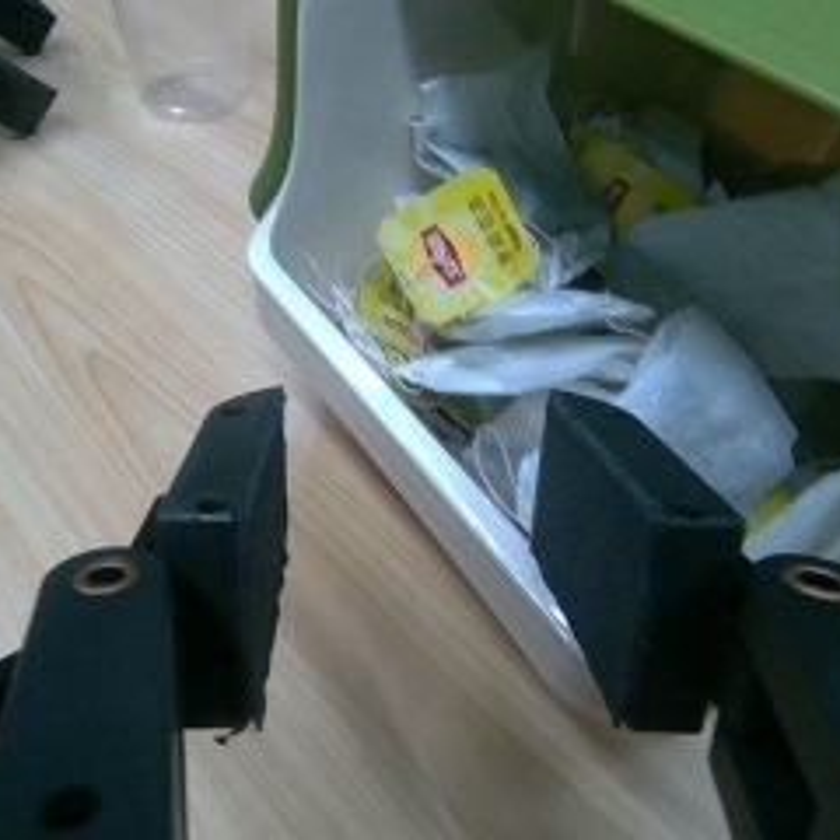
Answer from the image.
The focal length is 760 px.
width of the yellow tag near [460, 253] in scene ... 1.2 inches.
